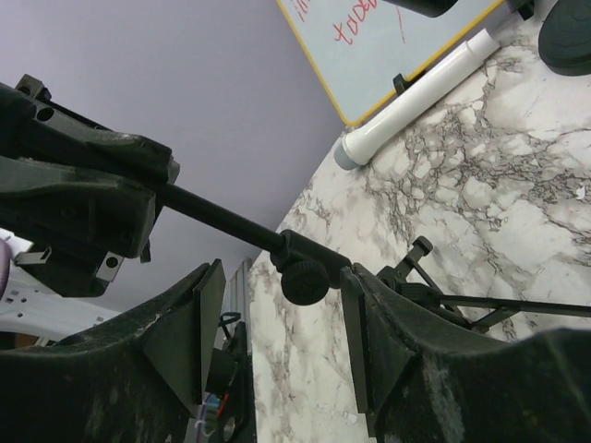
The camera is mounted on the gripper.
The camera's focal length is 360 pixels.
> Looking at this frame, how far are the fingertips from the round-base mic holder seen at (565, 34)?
30 cm, roughly.
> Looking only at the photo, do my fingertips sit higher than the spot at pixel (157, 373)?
Yes.
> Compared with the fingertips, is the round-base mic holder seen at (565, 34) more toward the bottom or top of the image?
The round-base mic holder seen at (565, 34) is closer to the top edge than the fingertips.
